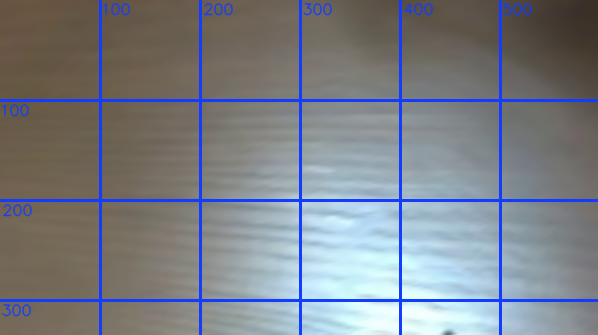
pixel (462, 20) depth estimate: 5.7 in
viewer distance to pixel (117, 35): 6.8 in
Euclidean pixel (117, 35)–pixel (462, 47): 3.8 in
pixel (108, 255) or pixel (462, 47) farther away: pixel (108, 255)
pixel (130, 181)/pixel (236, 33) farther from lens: pixel (130, 181)
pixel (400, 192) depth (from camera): 6.3 in
